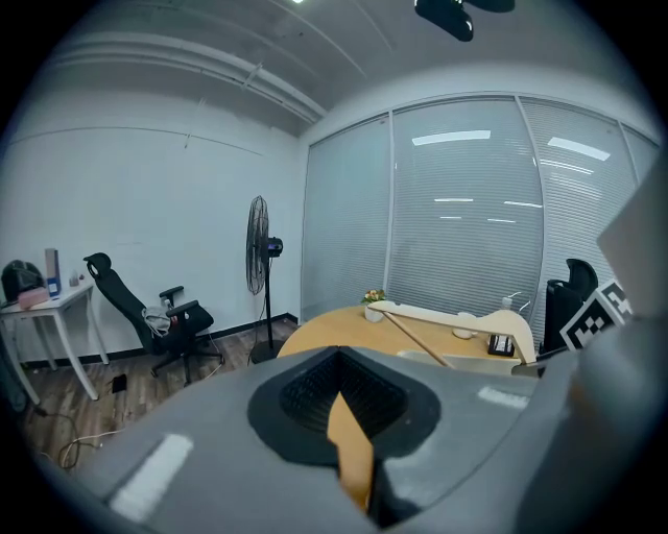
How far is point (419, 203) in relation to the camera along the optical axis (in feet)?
3.267

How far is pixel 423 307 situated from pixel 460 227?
0.605 m

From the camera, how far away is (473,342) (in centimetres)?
48.0

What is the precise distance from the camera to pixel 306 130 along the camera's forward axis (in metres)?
1.595

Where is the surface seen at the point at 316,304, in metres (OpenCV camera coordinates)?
(-0.217, 0.390, 1.732)

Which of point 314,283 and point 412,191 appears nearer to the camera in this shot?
point 412,191

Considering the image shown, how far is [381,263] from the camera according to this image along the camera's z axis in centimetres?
121.9

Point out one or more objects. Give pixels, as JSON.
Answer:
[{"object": "hanger", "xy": [438, 314]}]

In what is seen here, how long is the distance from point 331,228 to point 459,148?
1245 mm

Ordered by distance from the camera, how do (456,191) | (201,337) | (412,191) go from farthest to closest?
(201,337), (412,191), (456,191)

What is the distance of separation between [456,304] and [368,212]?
953 millimetres

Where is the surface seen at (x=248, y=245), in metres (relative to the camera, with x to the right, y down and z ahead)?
(-0.633, -0.173, 1.053)

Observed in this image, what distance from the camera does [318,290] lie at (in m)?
1.694

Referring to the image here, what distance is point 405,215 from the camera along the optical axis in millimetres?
1068

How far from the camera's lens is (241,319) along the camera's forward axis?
1.582 m

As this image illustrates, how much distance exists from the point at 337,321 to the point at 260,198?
95.8 cm

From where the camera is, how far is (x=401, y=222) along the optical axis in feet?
3.591

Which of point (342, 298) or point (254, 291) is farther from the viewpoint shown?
point (342, 298)
